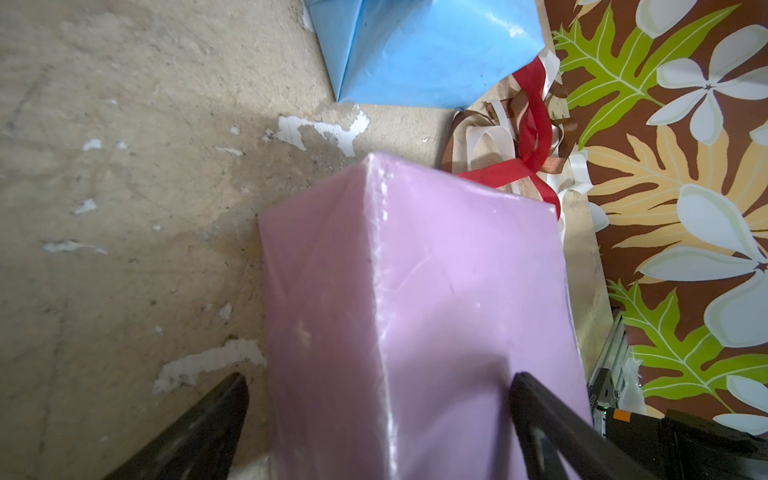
The red ribbon seen at (x=534, y=122) lands on which side, left or right, if the image is flipped top-to-bottom? right
If the red ribbon seen at (x=534, y=122) were pushed to the left in the image, would it end up nearer the photo's centre? yes
